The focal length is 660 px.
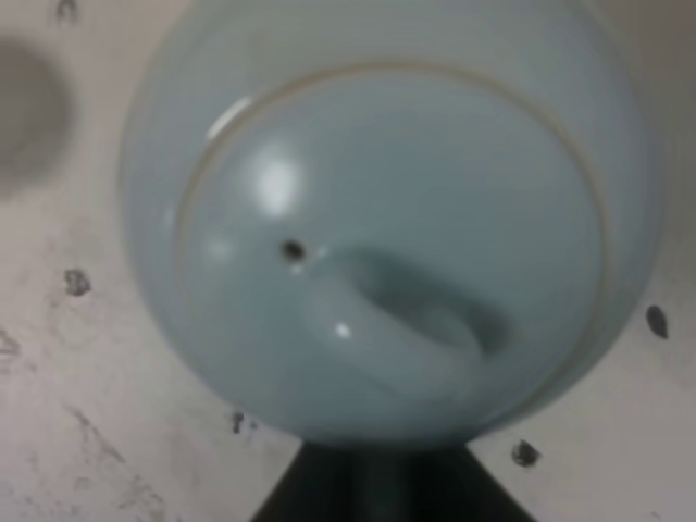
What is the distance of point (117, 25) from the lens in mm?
242

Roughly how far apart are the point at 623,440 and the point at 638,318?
0.153 feet

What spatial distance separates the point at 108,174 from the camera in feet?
0.816

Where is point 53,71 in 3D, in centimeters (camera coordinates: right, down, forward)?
(-10.9, -7.0, 24.5)

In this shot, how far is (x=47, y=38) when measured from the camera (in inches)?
9.61

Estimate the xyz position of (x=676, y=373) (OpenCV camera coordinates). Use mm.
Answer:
(120, 41, 246)

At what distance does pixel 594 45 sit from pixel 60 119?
0.193 m

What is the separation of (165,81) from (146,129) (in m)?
0.019

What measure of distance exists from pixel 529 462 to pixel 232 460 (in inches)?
4.46

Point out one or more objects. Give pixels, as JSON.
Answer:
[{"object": "pot", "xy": [392, 218]}]

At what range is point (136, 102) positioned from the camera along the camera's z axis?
24.3cm

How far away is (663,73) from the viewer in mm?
235

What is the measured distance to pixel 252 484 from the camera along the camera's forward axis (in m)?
0.258

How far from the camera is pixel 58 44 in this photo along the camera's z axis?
244mm

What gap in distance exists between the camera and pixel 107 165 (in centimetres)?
24.8
